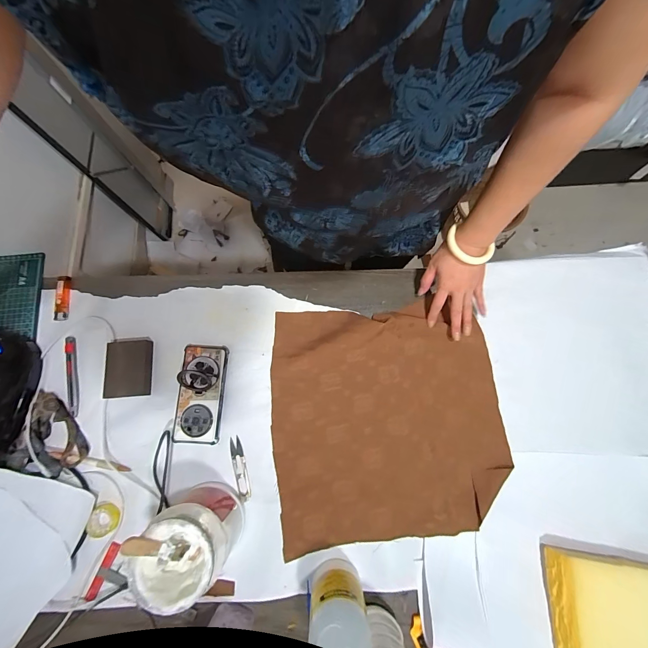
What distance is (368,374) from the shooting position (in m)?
0.58

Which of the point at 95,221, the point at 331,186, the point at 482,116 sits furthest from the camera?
the point at 95,221

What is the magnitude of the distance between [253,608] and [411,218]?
64.5 centimetres

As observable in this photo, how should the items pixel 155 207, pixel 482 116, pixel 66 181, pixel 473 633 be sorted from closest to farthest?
pixel 482 116 → pixel 473 633 → pixel 66 181 → pixel 155 207

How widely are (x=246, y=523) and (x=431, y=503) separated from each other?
316mm

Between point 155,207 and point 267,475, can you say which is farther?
point 155,207

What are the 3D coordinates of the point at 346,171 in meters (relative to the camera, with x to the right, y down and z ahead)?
(0.017, -0.117, 0.239)

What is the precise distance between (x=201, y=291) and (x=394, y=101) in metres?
0.53

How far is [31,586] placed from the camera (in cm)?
60.8

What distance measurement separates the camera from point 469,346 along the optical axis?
1.929 ft

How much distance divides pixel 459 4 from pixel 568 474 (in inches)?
32.04

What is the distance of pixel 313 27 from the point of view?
145 millimetres

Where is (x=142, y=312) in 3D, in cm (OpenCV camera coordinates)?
(-35.9, -2.3, 61.6)

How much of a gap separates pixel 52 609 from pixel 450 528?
2.129 ft

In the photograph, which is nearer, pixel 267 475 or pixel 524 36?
pixel 524 36

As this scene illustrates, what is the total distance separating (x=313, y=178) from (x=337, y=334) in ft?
1.21

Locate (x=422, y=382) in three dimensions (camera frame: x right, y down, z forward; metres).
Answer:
(0.185, 0.108, 0.581)

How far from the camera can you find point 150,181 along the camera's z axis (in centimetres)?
138.9

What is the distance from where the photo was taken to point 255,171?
0.784 feet

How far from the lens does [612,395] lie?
24.21 inches

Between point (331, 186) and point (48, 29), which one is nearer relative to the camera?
point (48, 29)

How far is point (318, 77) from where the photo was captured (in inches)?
6.63

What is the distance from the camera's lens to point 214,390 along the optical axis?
567 millimetres
